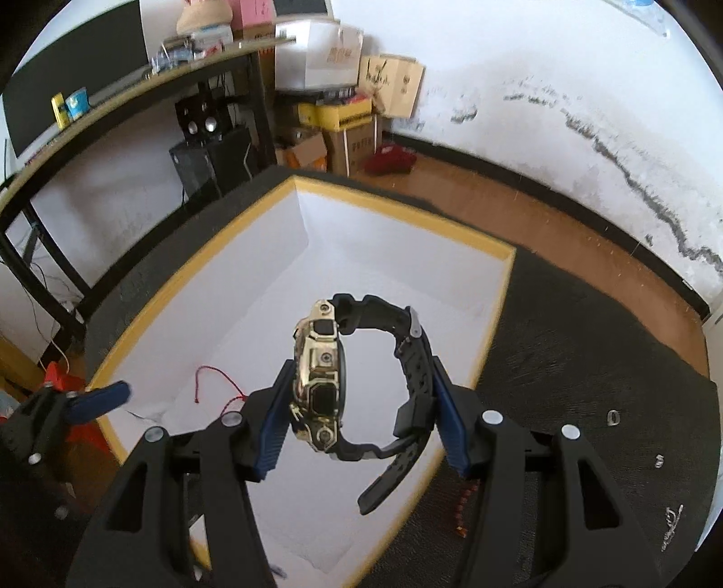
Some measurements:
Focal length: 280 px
Between the spot at pixel (229, 399) and the spot at pixel (381, 146), the one closer to the camera is the spot at pixel (229, 399).
Comparing how far the spot at pixel (241, 177) and the spot at pixel (360, 483) are from the camera, the farther is the spot at pixel (241, 177).
How much farther the spot at pixel (274, 331) is than the spot at pixel (467, 244) from the camera: 0.066 metres.
The spot at pixel (299, 291) lies at roughly 0.321 metres from the camera.
The spot at pixel (381, 146) and the spot at pixel (299, 291) are 1.326 metres apart.
